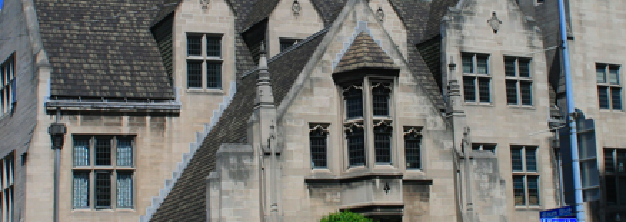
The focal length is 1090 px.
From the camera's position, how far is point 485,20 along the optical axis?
120 feet

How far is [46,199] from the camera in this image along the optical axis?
102 ft

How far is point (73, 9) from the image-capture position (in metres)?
34.6

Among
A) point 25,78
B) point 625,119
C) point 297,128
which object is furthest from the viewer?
point 625,119

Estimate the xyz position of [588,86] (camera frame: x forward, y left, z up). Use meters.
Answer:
(39.07, -9.85, 0.87)

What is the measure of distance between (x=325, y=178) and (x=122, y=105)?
7946 mm

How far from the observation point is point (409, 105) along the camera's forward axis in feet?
92.5

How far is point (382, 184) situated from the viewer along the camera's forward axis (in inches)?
1046

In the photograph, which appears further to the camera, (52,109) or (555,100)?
(555,100)

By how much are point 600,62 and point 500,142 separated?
6151mm

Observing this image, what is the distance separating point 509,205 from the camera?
3580 centimetres

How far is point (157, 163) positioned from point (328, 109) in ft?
22.9

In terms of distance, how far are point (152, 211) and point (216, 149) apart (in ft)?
11.5

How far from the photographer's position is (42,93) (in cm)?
3113

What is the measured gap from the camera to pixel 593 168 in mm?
22778

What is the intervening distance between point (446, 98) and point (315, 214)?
5.79m

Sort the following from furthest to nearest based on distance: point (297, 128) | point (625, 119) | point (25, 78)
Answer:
point (625, 119)
point (25, 78)
point (297, 128)

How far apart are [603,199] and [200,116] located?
15.0m

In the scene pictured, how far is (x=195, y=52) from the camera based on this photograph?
111 feet

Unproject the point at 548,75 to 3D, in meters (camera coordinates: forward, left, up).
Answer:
(38.96, -8.39, 1.27)

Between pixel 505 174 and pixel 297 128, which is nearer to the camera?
pixel 297 128

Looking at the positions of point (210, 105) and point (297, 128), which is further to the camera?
point (210, 105)

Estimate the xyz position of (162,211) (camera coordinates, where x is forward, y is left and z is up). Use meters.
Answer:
(31.08, 4.32, -2.86)
